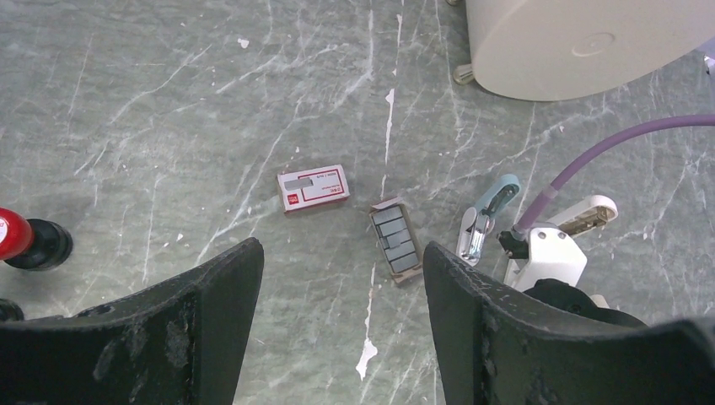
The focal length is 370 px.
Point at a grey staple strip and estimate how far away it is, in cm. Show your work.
Location: (388, 214)
Endpoints: (373, 219), (401, 210)
Apparent size = √((401 - 373)² + (219 - 210)²) = 29 px
Actual size ≈ 3.4 cm
Depth = focal length · actual size / apparent size = 370 · 3.4 / 29 = 43.4 cm
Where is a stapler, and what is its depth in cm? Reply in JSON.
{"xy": [477, 218], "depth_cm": 41.2}
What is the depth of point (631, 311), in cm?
47.6
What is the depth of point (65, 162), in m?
0.324
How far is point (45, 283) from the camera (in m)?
0.298
